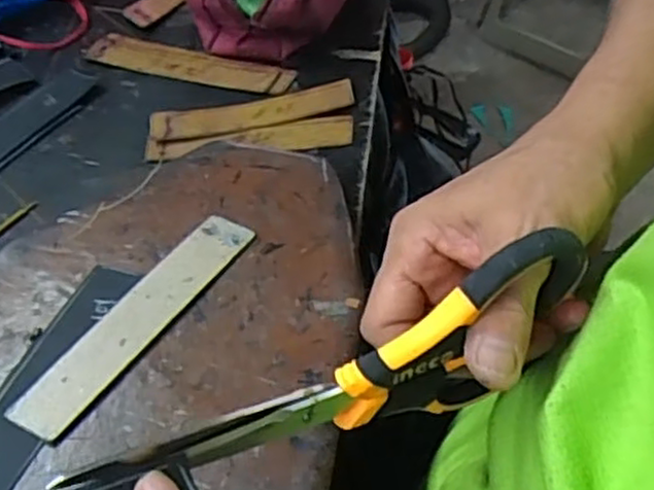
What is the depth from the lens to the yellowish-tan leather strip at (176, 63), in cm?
46.9
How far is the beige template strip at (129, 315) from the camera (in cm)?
32.3
